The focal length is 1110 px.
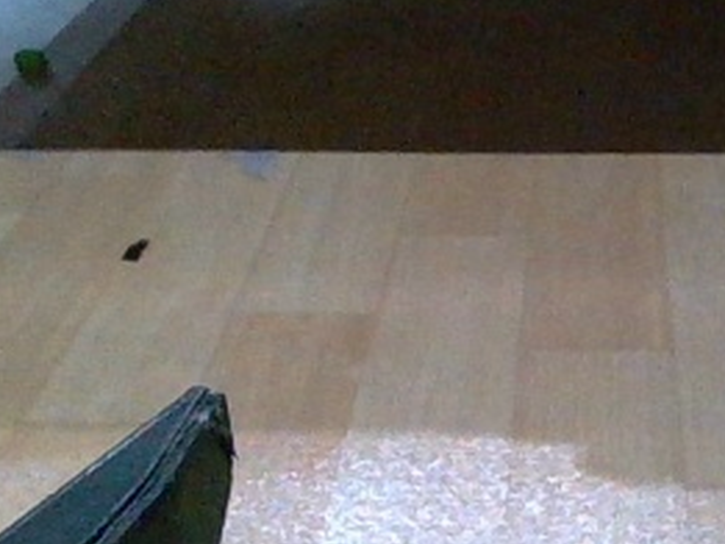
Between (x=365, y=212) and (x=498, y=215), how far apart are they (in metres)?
0.135

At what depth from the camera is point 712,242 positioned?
3.355ft

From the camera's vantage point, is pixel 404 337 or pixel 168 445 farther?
pixel 404 337

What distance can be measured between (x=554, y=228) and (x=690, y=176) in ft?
0.551

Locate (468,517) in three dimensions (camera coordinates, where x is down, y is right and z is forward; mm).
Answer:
(176, 77, 810)

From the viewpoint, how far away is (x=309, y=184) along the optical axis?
3.883ft

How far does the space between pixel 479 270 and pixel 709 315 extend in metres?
0.218

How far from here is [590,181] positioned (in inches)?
44.36

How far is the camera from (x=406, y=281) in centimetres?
103.9

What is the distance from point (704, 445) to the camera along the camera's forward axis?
0.829 meters

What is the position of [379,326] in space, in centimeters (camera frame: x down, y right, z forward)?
(4.7, 1.7, 99.5)

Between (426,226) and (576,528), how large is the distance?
399 millimetres

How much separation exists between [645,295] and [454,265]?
0.184 metres

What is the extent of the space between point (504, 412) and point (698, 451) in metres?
0.157

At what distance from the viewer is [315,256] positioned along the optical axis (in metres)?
1.083

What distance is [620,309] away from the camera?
96.7 cm

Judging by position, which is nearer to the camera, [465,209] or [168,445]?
[168,445]

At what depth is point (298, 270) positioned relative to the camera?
1.071 m

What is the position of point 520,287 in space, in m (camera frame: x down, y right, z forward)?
(0.014, 0.145, 1.010)

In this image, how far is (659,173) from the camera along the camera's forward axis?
112.0cm
